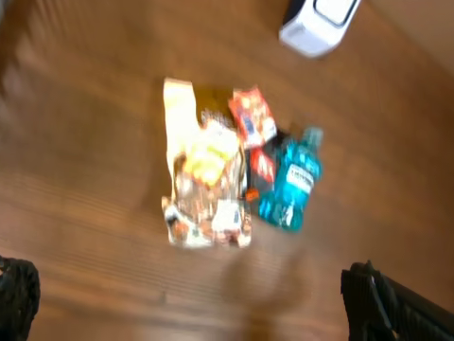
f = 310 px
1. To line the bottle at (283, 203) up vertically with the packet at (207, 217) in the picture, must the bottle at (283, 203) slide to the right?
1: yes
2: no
2
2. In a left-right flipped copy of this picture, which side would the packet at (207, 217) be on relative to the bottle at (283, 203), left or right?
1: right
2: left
1
